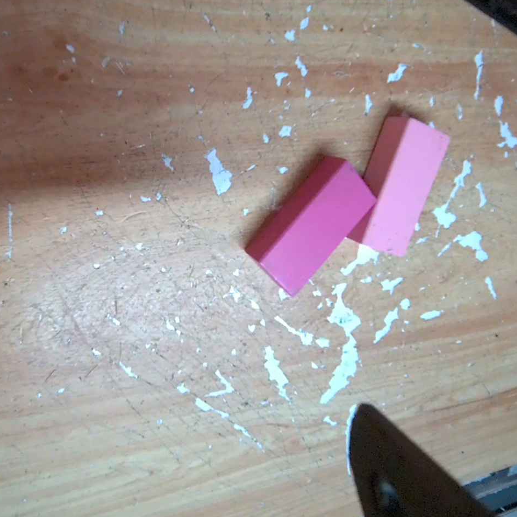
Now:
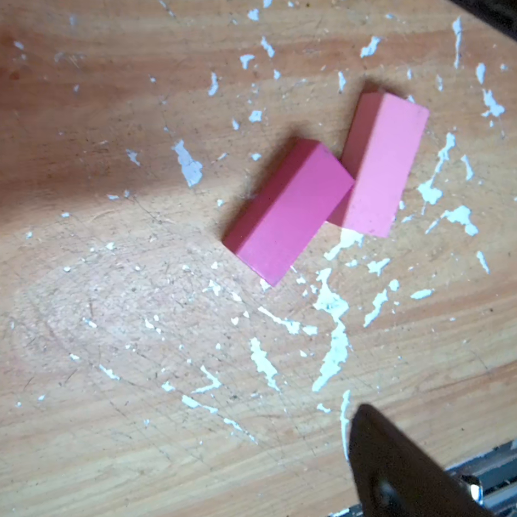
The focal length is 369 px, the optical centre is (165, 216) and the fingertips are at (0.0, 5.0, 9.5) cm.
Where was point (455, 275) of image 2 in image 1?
[463, 298]
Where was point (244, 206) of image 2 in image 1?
[268, 216]
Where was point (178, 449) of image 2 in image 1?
[187, 452]
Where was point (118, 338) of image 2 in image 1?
[139, 337]
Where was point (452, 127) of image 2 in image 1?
[468, 155]
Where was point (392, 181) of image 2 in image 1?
[410, 203]
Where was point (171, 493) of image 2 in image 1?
[178, 495]
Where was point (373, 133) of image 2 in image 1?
[396, 155]
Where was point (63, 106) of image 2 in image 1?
[106, 108]
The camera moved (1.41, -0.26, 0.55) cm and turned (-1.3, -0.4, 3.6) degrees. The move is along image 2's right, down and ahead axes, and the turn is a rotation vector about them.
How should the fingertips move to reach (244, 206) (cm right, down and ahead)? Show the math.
In image 1: (268, 216)
Lens distortion: small
Without the rotation = (268, 216) rotated by (1.3, 0.4, -3.6) degrees = (270, 201)
Disparity in x = 270 - 244 = 26 px
Pixels from centre = 270 - 165 = 105 px
Depth = (focal length * move right - pixels from centre * move ahead) / disparity = (369 * 1.41 - 105 * 0.55) / 26 = (520.29 - 57.75) / 26 = 462.54 / 26 = 17.8 cm
Right of the camera = (x - centre x) * depth / focal length = (244 - 165) * 17.8 / 369 = 3.8 cm
Down from the camera = (y - centre y) * depth / focal length = (206 - 216) * 17.8 / 369 = -0.5 cm
Offset = (right, down, depth) - fingertips = (3.8, -0.5, 17.8) - (0.0, 5.0, 9.5) = (3.8, -5.5, 8.3) cm
Between the fingers? no
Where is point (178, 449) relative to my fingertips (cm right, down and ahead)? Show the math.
In image 1: (187, 452)
Lens distortion: small
Without the rotation = (187, 452) rotated by (1.3, 0.4, -3.6) degrees = (204, 439)
Disparity in x = 204 - 178 = 26 px
Pixels from centre = 204 - 165 = 39 px
Depth = (focal length * move right - pixels from centre * move ahead) / disparity = (369 * 1.41 - 39 * 0.55) / 26 = (520.29 - 21.45) / 26 = 498.84 / 26 = 19.2 cm
Right of the camera ~ 0.7 cm
Down from the camera ~ 11.4 cm
Offset = (right, down, depth) - fingertips = (0.7, 11.4, 19.2) - (0.0, 5.0, 9.5) = (0.7, 6.4, 9.7) cm
Between the fingers? no
